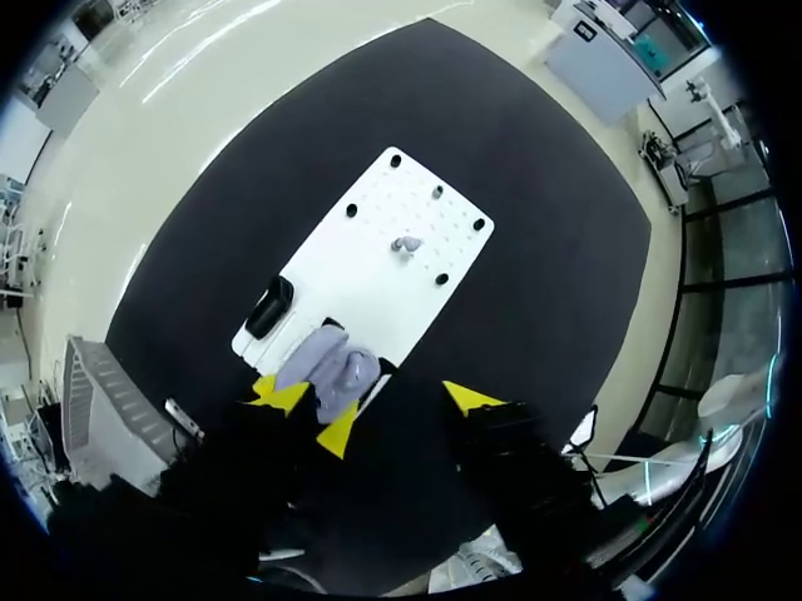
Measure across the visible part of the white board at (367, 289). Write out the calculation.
Physical size ≈ 15.8 cm
Edges: (306, 239), (422, 334)
Size in pixels = √((422 − 306)² + (334 − 239)²) = 150 px
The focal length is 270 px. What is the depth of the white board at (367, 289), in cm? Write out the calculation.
Depth = focal length × physical size / size in pixels = 270 × 15.8 / 150 = 28.4 cm
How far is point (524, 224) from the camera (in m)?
0.305
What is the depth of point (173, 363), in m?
0.243
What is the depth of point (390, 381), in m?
0.271
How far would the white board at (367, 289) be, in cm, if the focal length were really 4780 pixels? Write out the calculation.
Depth = focal length × physical size / size in pixels = 4780 × 15.8 / 150 = 503.5 cm
